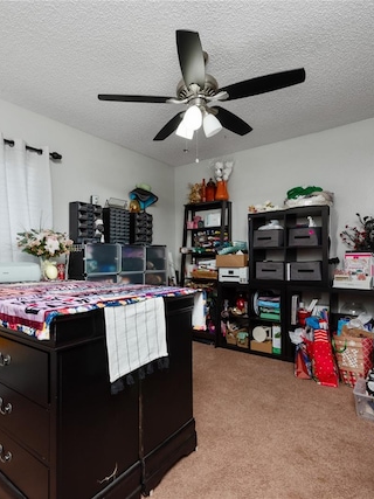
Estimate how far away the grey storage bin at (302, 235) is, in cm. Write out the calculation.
Opposite edges: (288, 237), (321, 237)
True size ~ 35.7 cm
Size in pixels = 321 - 288 = 33 px
Focal length ~ 290 px
Depth = focal length * true size / size in pixels = 290 * 35.7 / 33 = 313.7 cm
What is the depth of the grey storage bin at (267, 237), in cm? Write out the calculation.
Opposite edges: (252, 239), (284, 238)
True size ~ 36.7 cm
Size in pixels = sqrt((284 - 252)**2 + (239 - 238)**2) = 32 px
Depth = focal length * true size / size in pixels = 290 * 36.7 / 32 = 332.6 cm
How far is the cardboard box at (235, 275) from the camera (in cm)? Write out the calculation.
Opposite edges: (217, 276), (248, 275)
True size ~ 37.3 cm
Size in pixels = sqrt((248 - 217)**2 + (276 - 275)**2) = 31 px
Depth = focal length * true size / size in pixels = 290 * 37.3 / 31 = 348.9 cm
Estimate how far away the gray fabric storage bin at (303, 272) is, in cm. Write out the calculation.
Opposite edges: (288, 272), (321, 271)
True size ~ 35.2 cm
Size in pixels = sqrt((321 - 288)**2 + (272 - 271)**2) = 33 px
Depth = focal length * true size / size in pixels = 290 * 35.2 / 33 = 309.3 cm
